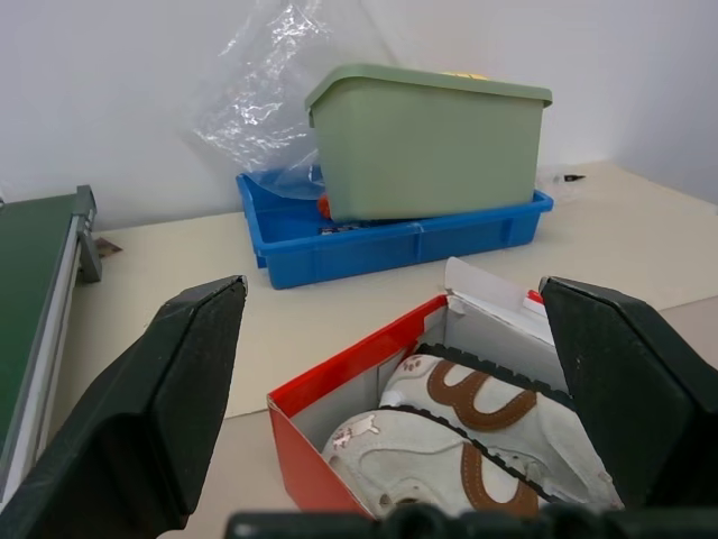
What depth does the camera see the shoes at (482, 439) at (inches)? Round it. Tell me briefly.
In this image, the depth of the shoes at (482, 439) is roughly 10in.
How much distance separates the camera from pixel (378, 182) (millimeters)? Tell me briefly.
The depth of pixel (378, 182) is 462mm.
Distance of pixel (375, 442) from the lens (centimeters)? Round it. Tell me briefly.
From the viewpoint of this photo, pixel (375, 442) is 24cm away.
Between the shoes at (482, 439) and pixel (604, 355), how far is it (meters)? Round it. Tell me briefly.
As the crow flies, pixel (604, 355) to the shoes at (482, 439) is 0.20m.
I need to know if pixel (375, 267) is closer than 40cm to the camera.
No.
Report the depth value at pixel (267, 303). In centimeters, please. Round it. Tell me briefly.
Pixel (267, 303) is at a depth of 46cm.
